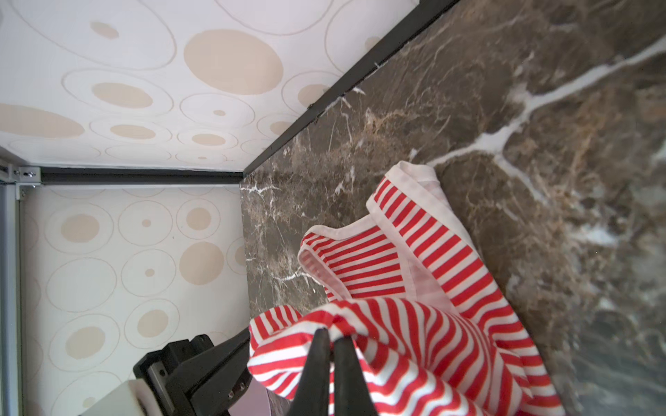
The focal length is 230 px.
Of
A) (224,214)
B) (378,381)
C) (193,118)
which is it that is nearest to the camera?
(378,381)

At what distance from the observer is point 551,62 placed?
0.402 feet

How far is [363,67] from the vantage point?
0.248 meters

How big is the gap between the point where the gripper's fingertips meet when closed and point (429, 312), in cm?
5.6

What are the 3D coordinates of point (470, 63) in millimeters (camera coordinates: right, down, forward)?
(90, -88, 154)

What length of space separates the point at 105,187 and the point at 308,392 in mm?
697

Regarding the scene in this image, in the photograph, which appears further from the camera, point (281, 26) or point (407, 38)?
point (281, 26)

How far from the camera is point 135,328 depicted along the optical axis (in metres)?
0.532

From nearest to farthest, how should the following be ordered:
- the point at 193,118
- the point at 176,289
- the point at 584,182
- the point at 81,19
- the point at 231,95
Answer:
the point at 584,182, the point at 81,19, the point at 231,95, the point at 193,118, the point at 176,289

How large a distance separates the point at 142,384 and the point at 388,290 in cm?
17.8

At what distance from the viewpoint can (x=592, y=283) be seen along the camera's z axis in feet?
0.376

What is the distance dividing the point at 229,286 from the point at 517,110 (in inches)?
27.73

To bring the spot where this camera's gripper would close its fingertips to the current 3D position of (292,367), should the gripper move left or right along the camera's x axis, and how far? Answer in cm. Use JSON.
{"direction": "left", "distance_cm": 1.8}

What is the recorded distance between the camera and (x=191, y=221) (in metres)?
0.619

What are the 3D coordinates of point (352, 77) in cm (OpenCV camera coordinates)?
(2.1, -13.7, 26.4)

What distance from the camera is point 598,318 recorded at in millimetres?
113

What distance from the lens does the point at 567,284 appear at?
0.122 meters

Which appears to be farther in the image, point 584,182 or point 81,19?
point 81,19

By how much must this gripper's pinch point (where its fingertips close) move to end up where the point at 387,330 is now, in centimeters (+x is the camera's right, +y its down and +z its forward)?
(2.4, -0.2, 0.3)

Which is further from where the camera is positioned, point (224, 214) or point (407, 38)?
point (224, 214)

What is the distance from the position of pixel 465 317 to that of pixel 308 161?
250 mm

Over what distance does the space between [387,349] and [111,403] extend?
0.150 m

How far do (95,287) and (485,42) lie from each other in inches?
29.55

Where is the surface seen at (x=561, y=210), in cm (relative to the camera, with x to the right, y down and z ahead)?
(12.0, 0.2, 12.2)

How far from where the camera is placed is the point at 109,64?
0.242 metres

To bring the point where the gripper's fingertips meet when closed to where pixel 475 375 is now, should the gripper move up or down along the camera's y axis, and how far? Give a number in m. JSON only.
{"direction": "down", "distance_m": 0.030}

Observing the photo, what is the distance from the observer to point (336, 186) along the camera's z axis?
0.279 m
